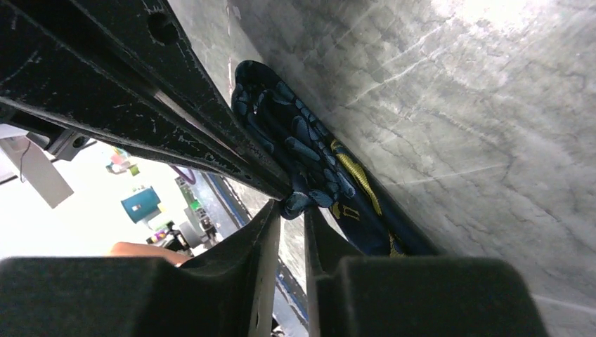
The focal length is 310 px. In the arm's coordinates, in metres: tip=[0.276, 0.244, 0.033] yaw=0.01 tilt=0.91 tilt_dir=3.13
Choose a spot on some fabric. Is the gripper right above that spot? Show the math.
Fabric: at (323, 168)
Where the gripper would land: (326, 183)
Error right in the picture ≈ 0.007 m
Error up in the picture ≈ 0.026 m
Picture right, in the arm's axes = (cos(yaw), sin(yaw)) = (cos(0.01), sin(0.01)) = (1.000, 0.010)
Picture up, in the arm's axes = (-sin(yaw), cos(yaw)) = (-0.010, 1.000)
Move = error right × picture right + error up × picture up = 0.007 × (1.000, 0.010) + 0.026 × (-0.010, 1.000) = (0.007, 0.026) m
New position = tip + move = (0.276, 0.244) + (0.007, 0.026) = (0.283, 0.270) m
Distance to move = √(0.007² + 0.026²) = 0.027 m
Lined up (within 0.02 m)? 0.027 ≥ 0.02, so no
